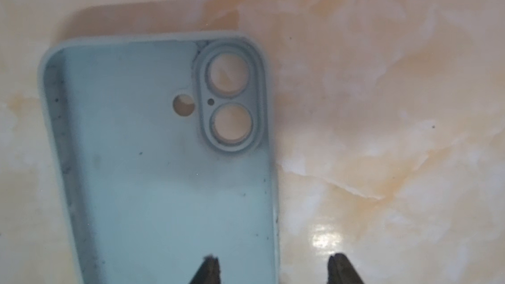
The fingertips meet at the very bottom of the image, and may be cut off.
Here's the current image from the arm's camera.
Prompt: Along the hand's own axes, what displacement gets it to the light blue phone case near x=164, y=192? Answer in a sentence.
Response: That's 41 mm to the left, 5 mm up and 28 mm forward.

